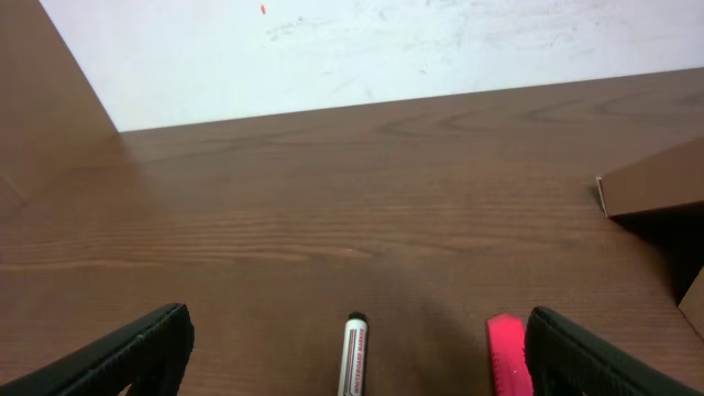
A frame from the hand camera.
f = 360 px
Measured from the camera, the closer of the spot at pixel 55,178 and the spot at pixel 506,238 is the spot at pixel 506,238.
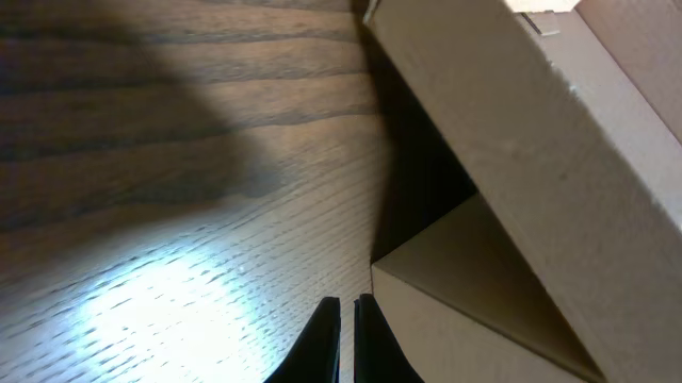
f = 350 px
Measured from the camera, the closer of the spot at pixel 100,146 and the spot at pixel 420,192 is the spot at pixel 100,146.
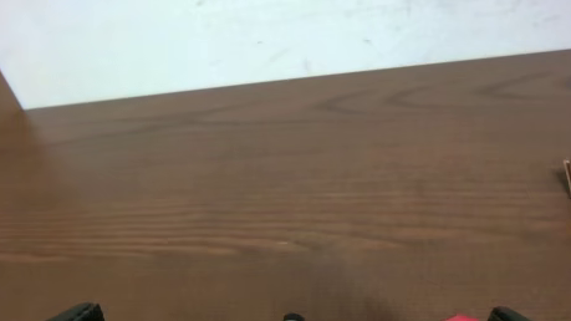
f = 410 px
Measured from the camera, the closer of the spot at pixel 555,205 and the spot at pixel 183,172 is the spot at pixel 555,205.
